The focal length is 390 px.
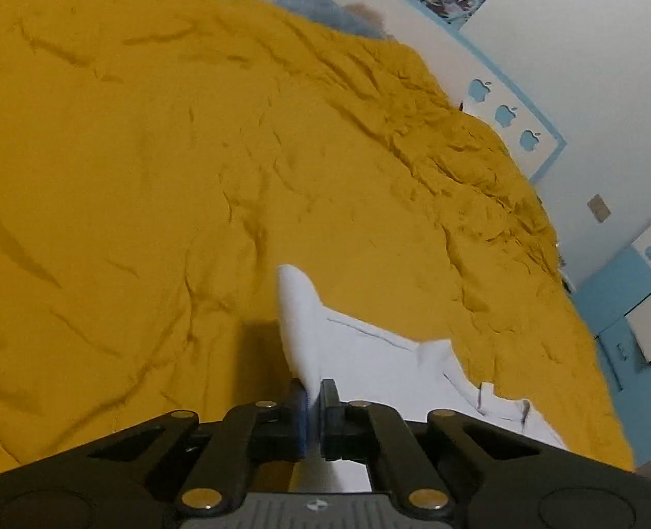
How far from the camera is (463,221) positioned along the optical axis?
790 millimetres

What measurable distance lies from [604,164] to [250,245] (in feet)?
6.986

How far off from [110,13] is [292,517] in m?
0.666

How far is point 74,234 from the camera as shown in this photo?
0.187 m

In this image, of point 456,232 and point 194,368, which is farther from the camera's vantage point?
point 456,232

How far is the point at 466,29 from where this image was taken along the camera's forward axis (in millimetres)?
1475

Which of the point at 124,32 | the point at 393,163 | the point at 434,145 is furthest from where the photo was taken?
the point at 434,145

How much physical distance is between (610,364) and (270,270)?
193.8 centimetres

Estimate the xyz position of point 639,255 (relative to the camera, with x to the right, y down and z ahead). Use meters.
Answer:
(1.778, -0.094, 1.621)

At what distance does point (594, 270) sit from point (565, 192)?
0.562 metres

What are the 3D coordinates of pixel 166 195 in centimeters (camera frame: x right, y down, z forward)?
(-11.8, -5.3, 26.3)

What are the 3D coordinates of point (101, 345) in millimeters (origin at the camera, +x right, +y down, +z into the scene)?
(-108, 37, 157)

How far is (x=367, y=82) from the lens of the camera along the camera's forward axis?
3.679 ft

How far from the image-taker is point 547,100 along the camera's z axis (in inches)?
61.05

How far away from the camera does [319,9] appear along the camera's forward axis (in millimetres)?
1138

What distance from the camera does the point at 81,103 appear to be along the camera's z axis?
0.275 metres

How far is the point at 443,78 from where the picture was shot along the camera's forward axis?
62.56 inches

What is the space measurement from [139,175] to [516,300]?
65.0cm

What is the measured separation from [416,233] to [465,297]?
119mm

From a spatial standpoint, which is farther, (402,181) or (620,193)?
(620,193)

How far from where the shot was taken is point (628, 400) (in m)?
1.236

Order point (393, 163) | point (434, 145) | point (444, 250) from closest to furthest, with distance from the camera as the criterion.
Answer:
point (444, 250) → point (393, 163) → point (434, 145)
